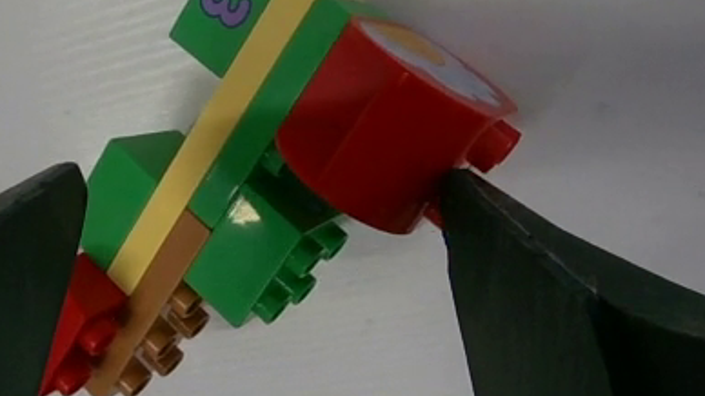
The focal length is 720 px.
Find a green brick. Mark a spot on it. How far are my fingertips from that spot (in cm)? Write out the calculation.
Where the fingertips would meet: at (260, 185), depth ~ 14.9 cm
Green brick: at (131, 164), depth ~ 17.6 cm
Ahead = object depth - fingertip depth = 17.6 - 14.9 = 2.7 cm
Right of the fingertips ~ -3.3 cm
Down from the fingertips ~ -0.2 cm
Straight-line distance = sqrt(ahead**2 + right**2 + down**2) = sqrt(2.7**2 + (-3.3)**2 + (-0.2)**2) = 4.3 cm
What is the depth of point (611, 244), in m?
0.20
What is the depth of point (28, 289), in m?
0.12
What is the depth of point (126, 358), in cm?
17.6
